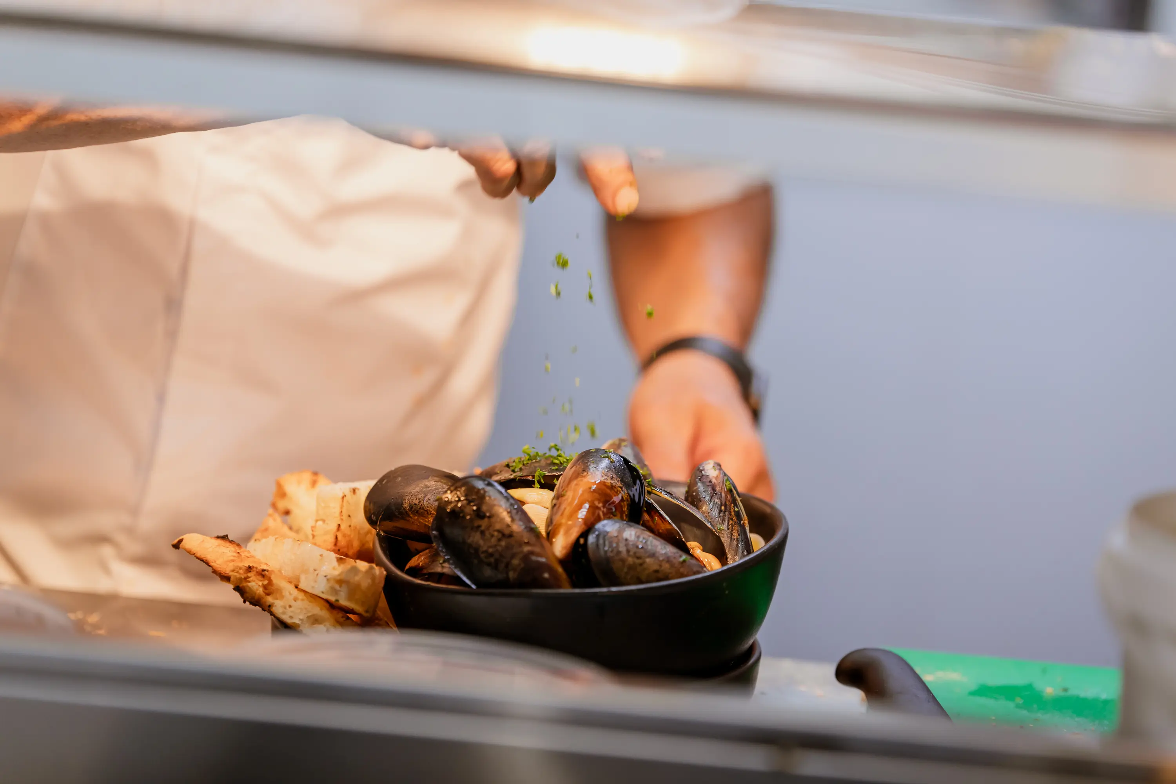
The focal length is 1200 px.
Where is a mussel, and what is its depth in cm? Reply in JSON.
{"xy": [493, 538], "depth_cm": 49.6}
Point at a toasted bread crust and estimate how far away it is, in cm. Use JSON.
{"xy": [261, 583], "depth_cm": 53.0}
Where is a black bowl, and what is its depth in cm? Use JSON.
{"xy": [615, 615], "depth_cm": 47.8}
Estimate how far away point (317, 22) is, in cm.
43.7
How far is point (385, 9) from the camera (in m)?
0.45
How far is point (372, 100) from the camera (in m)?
0.43
